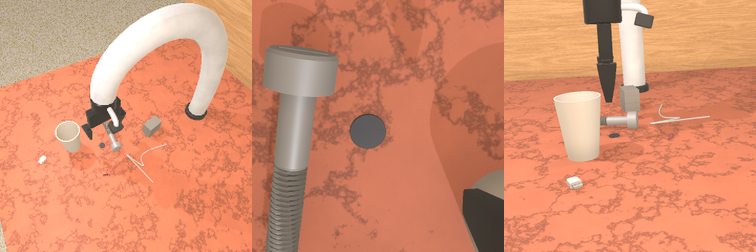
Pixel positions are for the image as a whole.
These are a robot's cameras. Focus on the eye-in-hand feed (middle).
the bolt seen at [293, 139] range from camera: 187 mm.
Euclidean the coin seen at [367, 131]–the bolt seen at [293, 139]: 50 mm.
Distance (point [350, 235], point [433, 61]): 128 mm.
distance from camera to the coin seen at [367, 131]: 218 mm.
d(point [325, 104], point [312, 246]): 100 mm.
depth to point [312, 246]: 241 mm.
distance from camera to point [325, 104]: 212 mm.
